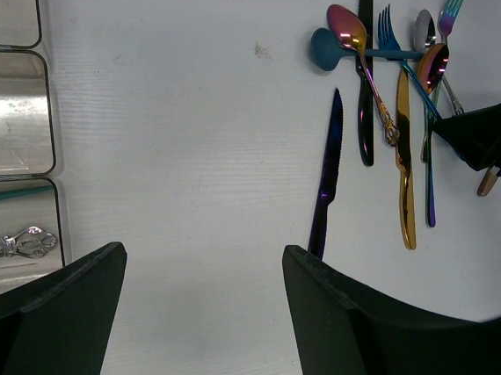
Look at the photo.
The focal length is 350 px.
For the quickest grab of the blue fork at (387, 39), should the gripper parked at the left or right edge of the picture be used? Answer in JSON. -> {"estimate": "right"}
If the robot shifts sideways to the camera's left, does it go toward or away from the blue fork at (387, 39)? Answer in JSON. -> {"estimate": "away from"}
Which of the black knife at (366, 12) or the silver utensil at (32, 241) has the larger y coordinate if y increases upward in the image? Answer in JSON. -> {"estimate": "the black knife"}
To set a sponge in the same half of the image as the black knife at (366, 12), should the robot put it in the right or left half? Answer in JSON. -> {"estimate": "right"}
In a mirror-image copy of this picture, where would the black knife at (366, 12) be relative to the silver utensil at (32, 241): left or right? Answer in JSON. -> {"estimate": "left"}
